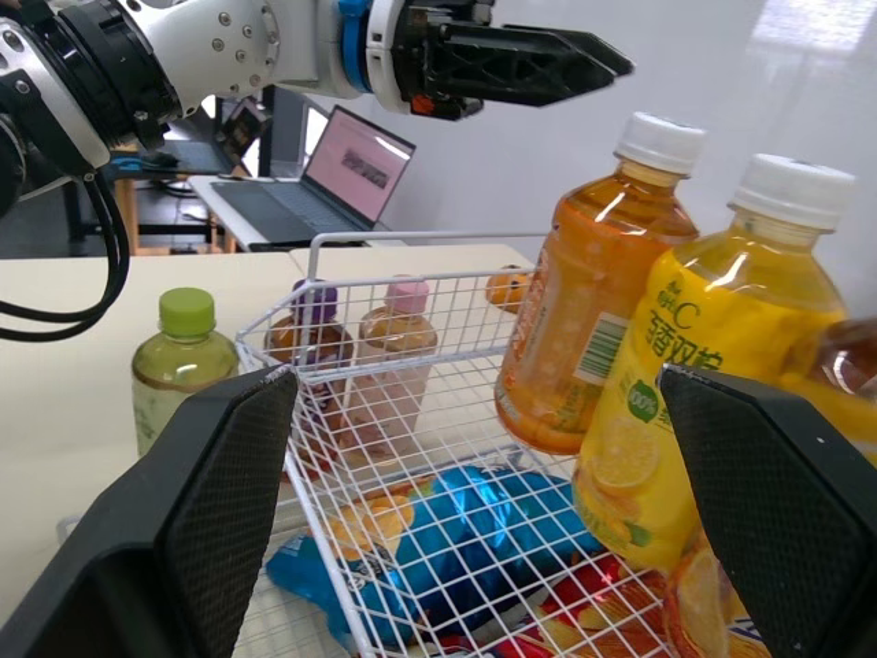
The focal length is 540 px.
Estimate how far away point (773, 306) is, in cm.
16.7
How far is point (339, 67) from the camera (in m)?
0.285
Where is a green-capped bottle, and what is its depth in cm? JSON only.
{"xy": [184, 359], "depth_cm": 32.0}
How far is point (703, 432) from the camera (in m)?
0.090
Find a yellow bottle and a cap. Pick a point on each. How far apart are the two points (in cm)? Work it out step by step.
Yellow bottle: at (732, 298), depth ≈ 17.0 cm
Cap: at (799, 192), depth ≈ 16.4 cm
Offset in the image plane ≈ 3.8 cm
Depth offset = 17.0 - 16.4 = 0.6 cm
Straight-line distance = sqrt(offset in the image plane^2 + depth offset^2) = sqrt(3.8^2 + 0.6^2) = 3.8 cm
